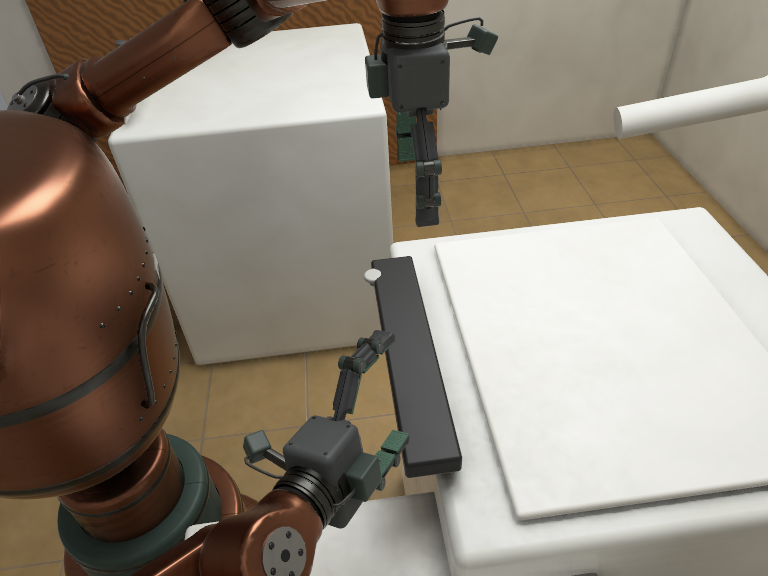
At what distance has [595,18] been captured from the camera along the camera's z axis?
9.658ft

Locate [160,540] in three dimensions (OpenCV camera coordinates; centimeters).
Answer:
(-42.4, 47.9, 112.9)

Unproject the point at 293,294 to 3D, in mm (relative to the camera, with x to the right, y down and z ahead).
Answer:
(-316, 23, 2079)

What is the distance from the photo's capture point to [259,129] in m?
1.664

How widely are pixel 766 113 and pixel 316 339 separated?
2086 mm

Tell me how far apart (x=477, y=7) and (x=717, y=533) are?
8.686 feet

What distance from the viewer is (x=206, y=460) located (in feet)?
4.646

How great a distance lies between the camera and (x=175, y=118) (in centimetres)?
170.9

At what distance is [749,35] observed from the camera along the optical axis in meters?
2.535

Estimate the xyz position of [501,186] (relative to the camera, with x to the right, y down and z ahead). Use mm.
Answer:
(609, -526, 3087)

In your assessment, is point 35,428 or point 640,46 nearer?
point 35,428

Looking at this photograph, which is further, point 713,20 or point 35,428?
point 713,20

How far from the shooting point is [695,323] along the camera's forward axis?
1.016 meters

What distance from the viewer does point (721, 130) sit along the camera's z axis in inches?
109.88

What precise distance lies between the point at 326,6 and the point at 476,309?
2.154m

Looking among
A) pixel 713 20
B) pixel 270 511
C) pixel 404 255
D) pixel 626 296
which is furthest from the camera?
pixel 713 20

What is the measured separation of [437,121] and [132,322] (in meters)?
2.653

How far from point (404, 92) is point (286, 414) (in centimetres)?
165.0

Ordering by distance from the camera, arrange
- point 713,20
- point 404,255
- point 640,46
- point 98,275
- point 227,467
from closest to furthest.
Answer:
1. point 98,275
2. point 404,255
3. point 227,467
4. point 713,20
5. point 640,46

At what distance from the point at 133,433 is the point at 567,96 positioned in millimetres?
2963

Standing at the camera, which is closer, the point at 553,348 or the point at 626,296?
the point at 553,348

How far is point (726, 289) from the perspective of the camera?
3.596ft

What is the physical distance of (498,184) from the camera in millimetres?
3102
